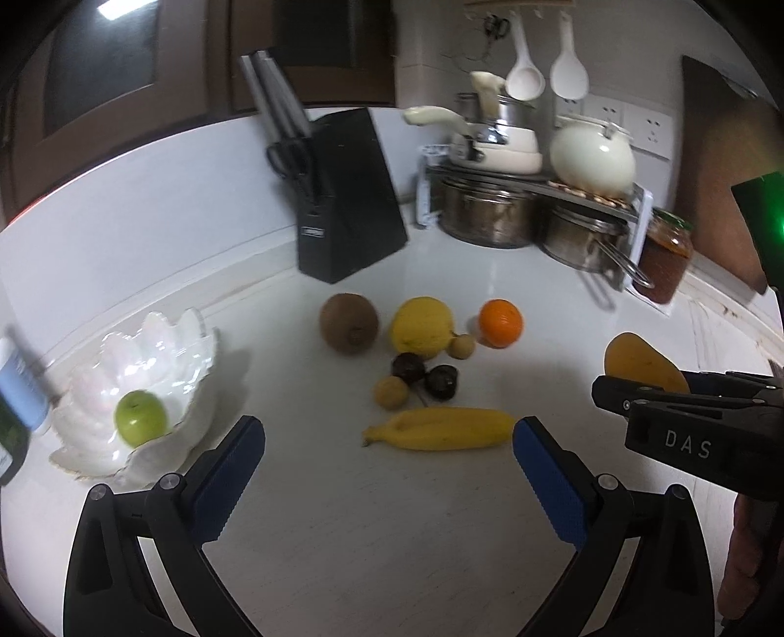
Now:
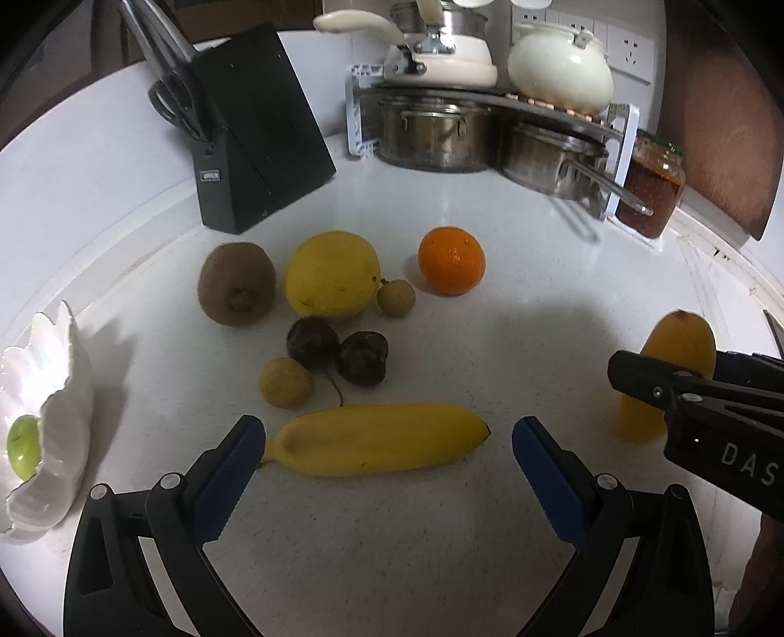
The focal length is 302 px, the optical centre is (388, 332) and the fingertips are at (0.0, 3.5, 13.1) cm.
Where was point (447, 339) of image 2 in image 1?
[495, 376]
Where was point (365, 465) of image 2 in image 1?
[446, 440]
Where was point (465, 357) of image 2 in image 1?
[507, 388]
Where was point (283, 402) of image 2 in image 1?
[391, 404]
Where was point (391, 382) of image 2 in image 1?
[457, 399]
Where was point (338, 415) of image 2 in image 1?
[429, 410]
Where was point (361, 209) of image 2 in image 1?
[425, 274]
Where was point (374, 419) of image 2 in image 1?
[453, 413]
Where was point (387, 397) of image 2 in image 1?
[457, 405]
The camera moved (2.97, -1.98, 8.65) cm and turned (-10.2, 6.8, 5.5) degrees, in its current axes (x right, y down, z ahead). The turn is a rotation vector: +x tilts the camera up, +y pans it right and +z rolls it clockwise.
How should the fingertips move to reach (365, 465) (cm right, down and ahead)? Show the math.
Same point in image 1: (446, 440)
Lens distortion: small
Without the rotation = (446, 440) rotated by (10.2, -6.8, -5.5) degrees = (415, 377)
Disparity in y = 377 - 465 = -88 px
Pixels from centre = 377 - 332 = 45 px
Depth = (focal length * move down - pixels from centre * move ahead) / disparity = (302 * (-1.98) - 45 * 8.65) / (-88) = (-597.96 - 389.25) / (-88) = -987.21 / (-88) = 11.2 cm
Right of the camera ≈ -0.9 cm
Down from the camera ≈ 5.3 cm
Offset = (right, down, depth) - fingertips = (-0.9, 5.3, 11.2) - (0.0, 3.5, 13.1) = (-0.9, 1.8, -1.9) cm
Between the fingers? maybe
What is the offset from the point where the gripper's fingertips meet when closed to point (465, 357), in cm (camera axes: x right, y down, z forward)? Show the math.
Same point in image 1: (507, 388)
Lens distortion: too large to triangulate
Estimated depth ≈ 16.9 cm
Right of the camera ≈ 4.5 cm
Down from the camera ≈ 1.4 cm
Offset = (right, down, depth) - fingertips = (4.5, 1.4, 16.9) - (0.0, 3.5, 13.1) = (4.5, -2.1, 3.8) cm
Between the fingers? no
